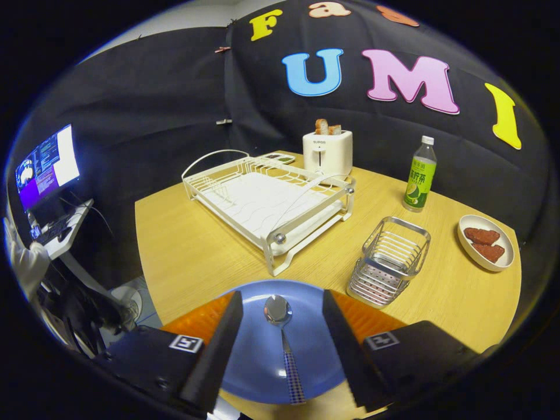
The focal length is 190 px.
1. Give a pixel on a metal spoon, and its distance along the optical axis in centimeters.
(282, 332), 18 cm
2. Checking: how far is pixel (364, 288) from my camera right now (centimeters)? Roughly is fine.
20 cm from the camera.
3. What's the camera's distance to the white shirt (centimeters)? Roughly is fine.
I can't find the white shirt in this picture.
